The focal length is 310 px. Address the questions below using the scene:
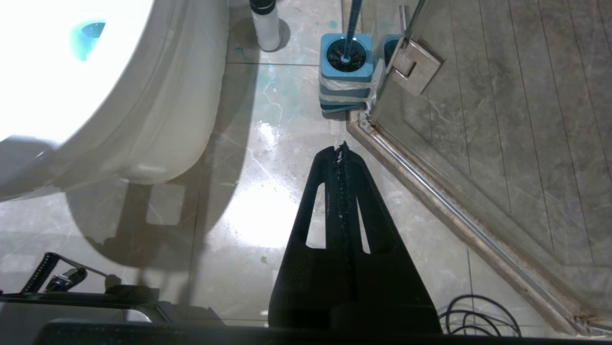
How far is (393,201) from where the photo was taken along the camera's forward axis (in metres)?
0.694

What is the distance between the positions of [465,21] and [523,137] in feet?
0.586

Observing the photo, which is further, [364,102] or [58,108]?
[364,102]

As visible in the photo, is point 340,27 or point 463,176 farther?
point 340,27

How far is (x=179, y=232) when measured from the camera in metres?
0.666

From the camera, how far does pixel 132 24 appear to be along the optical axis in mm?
334

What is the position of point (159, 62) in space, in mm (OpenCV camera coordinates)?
(-186, -143, 385)

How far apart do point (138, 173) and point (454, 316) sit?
0.683m

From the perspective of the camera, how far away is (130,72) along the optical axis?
336 mm

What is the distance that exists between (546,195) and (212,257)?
612 mm

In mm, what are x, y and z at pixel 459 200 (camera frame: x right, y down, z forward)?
(322, 52, 648)

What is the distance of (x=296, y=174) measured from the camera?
2.315ft

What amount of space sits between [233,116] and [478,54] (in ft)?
1.755

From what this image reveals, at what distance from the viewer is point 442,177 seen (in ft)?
2.082

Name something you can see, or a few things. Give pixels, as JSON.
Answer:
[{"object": "dark cap", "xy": [263, 6]}]

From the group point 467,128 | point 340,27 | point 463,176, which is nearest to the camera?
point 467,128

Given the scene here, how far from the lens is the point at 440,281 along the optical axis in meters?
0.641

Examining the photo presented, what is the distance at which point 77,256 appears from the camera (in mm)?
651
